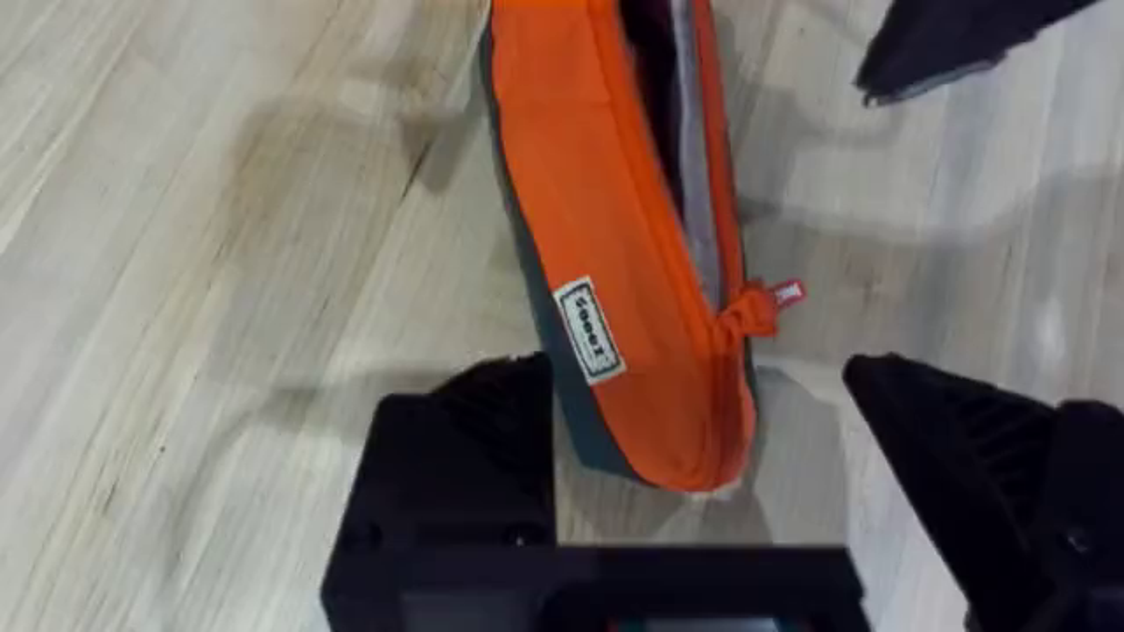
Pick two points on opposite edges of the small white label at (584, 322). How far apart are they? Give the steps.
Physical span ≈ 3.6 cm
Endpoints: (569, 283), (607, 377)
Span in the image = √((607 - 569)² + (377 - 283)²) = 101 px
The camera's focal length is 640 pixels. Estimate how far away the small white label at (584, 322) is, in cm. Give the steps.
Depth = focal length · physical span / span in the image = 640 · 3.6 / 101 = 22.8 cm
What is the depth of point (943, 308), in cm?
29.6
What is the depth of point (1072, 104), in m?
0.328
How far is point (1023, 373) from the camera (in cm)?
29.3
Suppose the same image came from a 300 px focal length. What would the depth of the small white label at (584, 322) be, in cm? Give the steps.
Depth = focal length · physical span / span in the image = 300 · 3.6 / 101 = 10.7 cm
